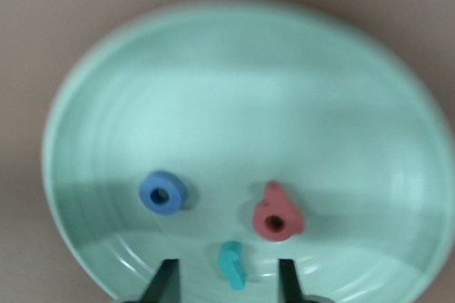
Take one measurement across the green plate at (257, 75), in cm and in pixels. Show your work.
True size ~ 20.2 cm
Edges: (58, 229), (440, 114)
Apparent size = sqrt((440 - 58)**2 + (229 - 114)**2) = 399 px
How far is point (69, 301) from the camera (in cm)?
25.7
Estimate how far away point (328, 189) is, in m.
0.186
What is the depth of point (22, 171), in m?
0.211
